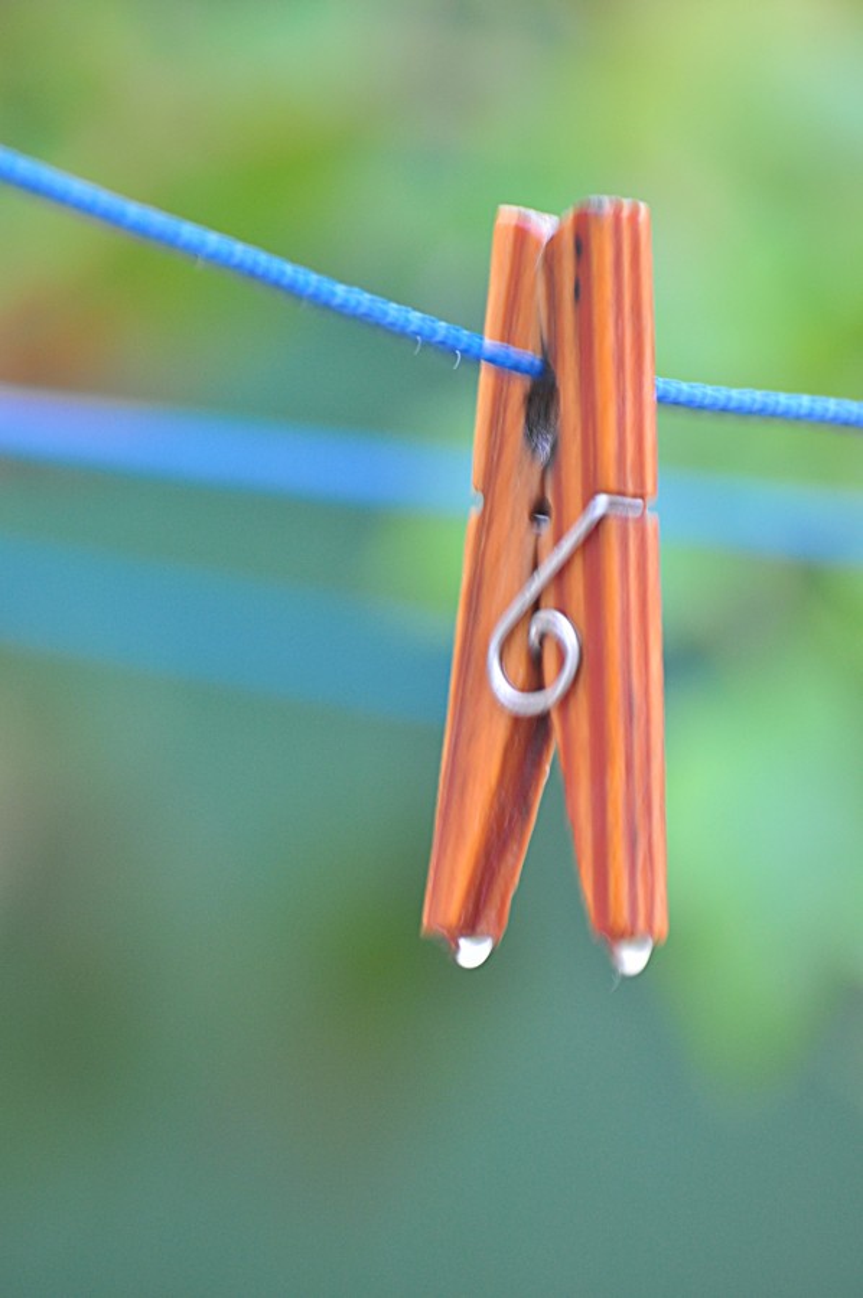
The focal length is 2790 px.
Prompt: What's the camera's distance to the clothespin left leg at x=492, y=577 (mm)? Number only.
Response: 274

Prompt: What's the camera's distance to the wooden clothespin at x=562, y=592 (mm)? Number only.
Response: 268

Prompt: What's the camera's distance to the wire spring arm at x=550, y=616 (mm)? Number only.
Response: 268

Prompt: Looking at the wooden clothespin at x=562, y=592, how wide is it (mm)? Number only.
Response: 18

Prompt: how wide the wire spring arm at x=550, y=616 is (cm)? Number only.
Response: 0.7

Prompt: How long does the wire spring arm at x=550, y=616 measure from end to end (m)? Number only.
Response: 0.023

